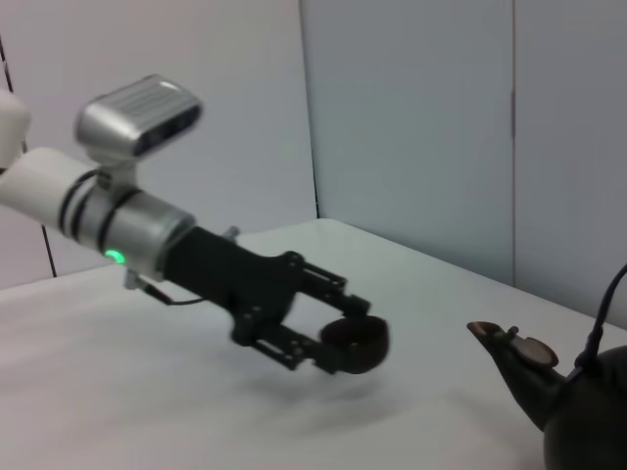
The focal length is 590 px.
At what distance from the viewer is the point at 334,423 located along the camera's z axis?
1.389ft

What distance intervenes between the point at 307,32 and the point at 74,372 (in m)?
0.592

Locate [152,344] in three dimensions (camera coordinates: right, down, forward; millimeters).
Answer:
(-162, 104, 574)

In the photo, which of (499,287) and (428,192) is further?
(428,192)

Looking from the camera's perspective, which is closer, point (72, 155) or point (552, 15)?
point (552, 15)

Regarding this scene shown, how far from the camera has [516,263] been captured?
650 millimetres

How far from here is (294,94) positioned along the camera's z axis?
3.010ft

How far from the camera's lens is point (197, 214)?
0.882m

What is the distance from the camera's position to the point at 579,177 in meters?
0.554

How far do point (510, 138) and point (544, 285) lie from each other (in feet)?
0.517

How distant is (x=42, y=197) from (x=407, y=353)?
0.312m

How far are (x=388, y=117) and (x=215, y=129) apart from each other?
0.848 ft

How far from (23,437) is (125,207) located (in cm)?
19.0

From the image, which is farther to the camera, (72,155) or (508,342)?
(72,155)

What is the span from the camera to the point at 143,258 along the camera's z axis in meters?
0.414

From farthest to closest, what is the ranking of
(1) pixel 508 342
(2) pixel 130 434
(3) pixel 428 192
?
(3) pixel 428 192
(2) pixel 130 434
(1) pixel 508 342

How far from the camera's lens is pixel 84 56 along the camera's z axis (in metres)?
0.759

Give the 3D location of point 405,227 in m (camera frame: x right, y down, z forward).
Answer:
(0.116, -0.012, 0.806)

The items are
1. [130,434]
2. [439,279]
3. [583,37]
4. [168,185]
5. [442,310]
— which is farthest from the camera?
[168,185]

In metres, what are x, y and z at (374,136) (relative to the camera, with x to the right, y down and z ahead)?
(0.075, -0.137, 0.812)

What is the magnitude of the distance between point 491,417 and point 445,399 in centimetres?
3.7

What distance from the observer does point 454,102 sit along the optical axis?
671 mm

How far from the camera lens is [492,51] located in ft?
1.989
